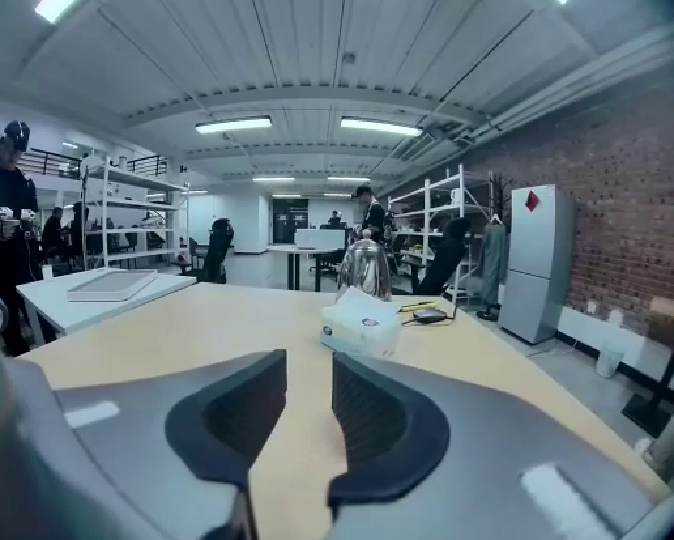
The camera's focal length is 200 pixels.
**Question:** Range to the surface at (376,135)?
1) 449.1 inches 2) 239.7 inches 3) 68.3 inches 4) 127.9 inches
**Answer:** 4

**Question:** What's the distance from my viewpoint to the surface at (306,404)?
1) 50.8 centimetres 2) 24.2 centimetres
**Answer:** 2

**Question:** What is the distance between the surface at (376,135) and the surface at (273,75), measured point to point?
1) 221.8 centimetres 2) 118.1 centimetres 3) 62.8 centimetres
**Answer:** 1

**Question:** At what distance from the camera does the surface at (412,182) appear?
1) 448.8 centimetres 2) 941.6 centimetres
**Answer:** 1

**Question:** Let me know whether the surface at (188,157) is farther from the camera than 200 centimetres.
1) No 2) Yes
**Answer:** 2

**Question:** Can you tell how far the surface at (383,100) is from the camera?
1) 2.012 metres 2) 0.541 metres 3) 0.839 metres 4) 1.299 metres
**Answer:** 1

